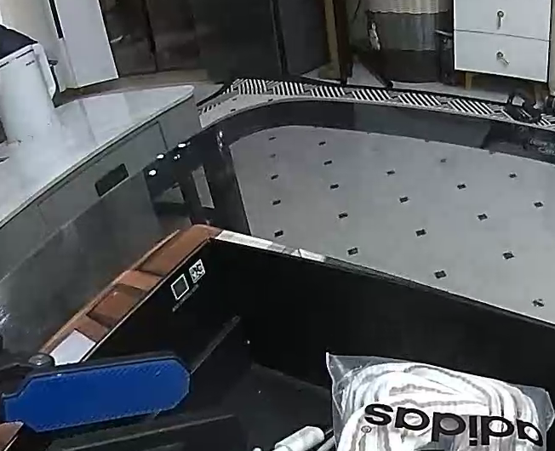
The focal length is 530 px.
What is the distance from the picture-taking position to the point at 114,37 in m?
2.929

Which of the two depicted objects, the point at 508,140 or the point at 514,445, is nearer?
the point at 514,445

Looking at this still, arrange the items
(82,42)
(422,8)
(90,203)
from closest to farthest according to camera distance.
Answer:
(90,203), (422,8), (82,42)

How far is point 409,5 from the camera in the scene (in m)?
1.830

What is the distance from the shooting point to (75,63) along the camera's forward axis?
3.188 meters

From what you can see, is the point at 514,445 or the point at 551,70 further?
the point at 551,70

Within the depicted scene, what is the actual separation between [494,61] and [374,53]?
22.32 inches

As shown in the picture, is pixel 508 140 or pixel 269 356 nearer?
pixel 269 356

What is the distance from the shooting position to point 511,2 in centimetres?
155.2

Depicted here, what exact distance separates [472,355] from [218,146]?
0.467 metres

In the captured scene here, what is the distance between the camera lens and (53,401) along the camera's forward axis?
0.450 feet

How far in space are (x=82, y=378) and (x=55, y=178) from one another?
82.2 centimetres

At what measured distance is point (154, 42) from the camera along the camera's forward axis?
2750 mm

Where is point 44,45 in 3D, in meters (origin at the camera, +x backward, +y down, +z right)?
(-3.105, -1.285, -1.569)

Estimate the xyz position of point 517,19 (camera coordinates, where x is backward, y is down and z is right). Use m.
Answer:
(-1.567, -0.760, 0.744)

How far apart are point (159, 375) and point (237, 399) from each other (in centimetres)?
7.8

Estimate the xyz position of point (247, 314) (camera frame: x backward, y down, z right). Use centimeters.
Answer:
(-21.8, 3.7, -1.3)

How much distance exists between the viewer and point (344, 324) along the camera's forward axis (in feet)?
0.607

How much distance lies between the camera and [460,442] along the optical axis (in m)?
0.103

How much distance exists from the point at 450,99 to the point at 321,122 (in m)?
1.391

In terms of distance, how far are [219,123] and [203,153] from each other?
0.046m

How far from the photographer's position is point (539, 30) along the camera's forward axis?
5.048 ft

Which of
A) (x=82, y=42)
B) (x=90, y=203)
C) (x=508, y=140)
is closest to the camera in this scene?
(x=508, y=140)
